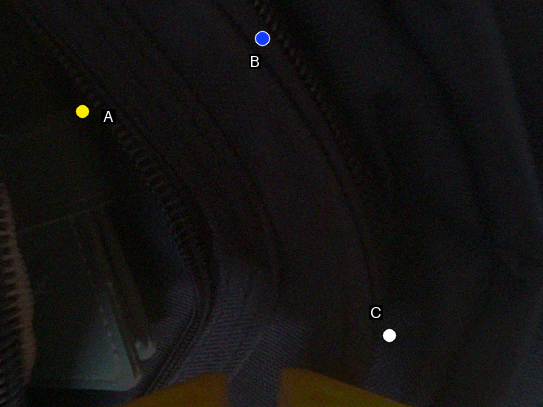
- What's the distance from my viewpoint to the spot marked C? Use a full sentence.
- Looking through the camera, the spot marked C is about 12.9cm away.
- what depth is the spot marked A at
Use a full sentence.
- The image puts the spot marked A at a depth of 11.2cm.
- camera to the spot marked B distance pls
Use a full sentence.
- From the lens, the spot marked B is about 11.1cm away.
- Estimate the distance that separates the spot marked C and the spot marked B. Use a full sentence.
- In the real scene, the spot marked C and the spot marked B are separated by 8.0cm, point to point.
